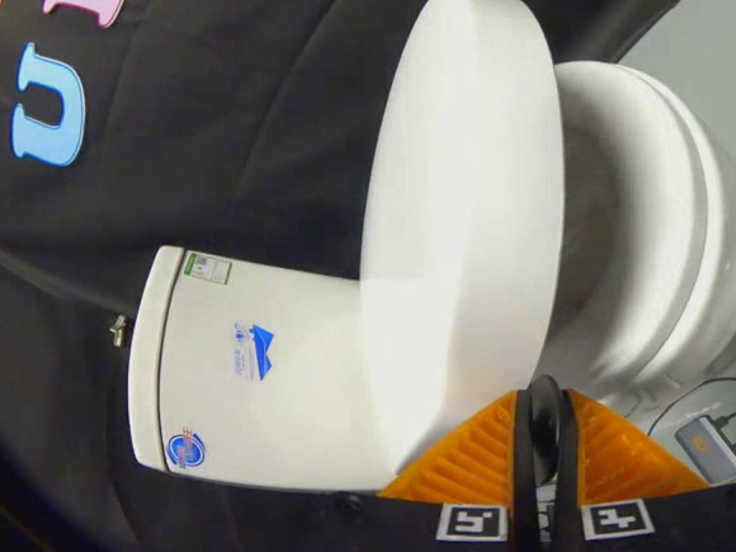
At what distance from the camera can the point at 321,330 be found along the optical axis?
537mm

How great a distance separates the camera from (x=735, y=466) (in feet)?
0.904

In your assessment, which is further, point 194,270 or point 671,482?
point 194,270

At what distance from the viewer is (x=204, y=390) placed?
456mm

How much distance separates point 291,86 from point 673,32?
0.774 meters

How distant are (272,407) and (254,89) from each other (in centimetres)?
64.4

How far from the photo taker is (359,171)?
36.41 inches

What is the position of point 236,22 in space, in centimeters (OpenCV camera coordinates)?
(-30.5, -49.3, 61.3)

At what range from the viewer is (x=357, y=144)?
0.863m

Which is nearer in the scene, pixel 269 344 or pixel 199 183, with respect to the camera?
pixel 269 344

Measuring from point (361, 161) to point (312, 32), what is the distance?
34.9 cm

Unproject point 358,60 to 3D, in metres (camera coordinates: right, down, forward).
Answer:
(-0.054, -0.457, 0.703)

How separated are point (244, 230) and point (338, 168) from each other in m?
0.314

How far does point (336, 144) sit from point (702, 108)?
721 mm

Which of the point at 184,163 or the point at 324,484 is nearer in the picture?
the point at 324,484

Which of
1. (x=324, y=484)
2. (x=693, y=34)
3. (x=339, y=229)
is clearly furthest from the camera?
(x=339, y=229)

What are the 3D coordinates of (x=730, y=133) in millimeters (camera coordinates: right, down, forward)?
(516, -239, 403)

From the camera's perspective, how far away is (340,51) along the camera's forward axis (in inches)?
26.94

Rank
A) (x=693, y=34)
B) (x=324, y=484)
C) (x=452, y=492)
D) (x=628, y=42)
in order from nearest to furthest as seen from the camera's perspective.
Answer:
(x=452, y=492)
(x=324, y=484)
(x=693, y=34)
(x=628, y=42)

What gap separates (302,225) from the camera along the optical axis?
1.041m

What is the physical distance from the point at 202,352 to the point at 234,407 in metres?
0.088

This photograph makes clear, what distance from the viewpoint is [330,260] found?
115.8 cm

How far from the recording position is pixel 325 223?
41.19 inches
